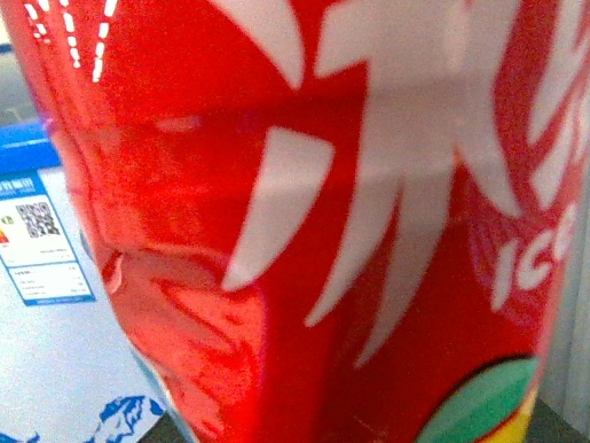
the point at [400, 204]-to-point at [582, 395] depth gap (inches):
24.0
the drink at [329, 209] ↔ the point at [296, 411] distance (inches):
1.1
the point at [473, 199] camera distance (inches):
2.5
